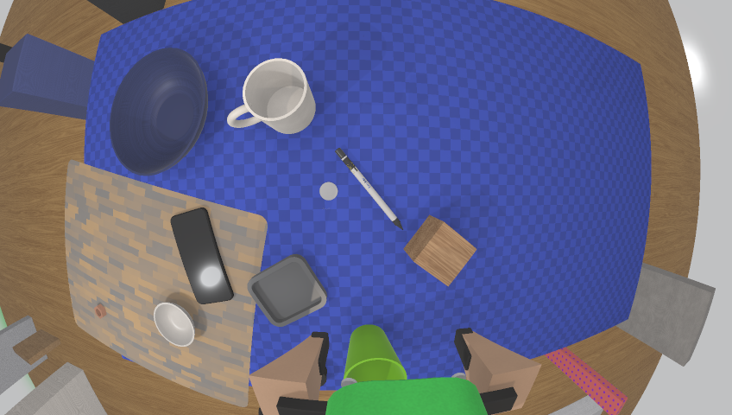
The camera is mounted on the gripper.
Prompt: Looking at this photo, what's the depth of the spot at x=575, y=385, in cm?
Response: Roughly 163 centimeters from the viewpoint.

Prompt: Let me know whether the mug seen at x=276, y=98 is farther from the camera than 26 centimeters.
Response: Yes

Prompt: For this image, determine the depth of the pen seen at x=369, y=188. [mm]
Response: Somewhere near 366 millimeters.

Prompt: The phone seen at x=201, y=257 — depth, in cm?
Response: The camera is 36 centimeters from the phone seen at x=201, y=257.

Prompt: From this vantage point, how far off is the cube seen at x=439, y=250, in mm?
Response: 329 millimeters, roughly.

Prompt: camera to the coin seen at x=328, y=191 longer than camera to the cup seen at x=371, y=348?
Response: Yes

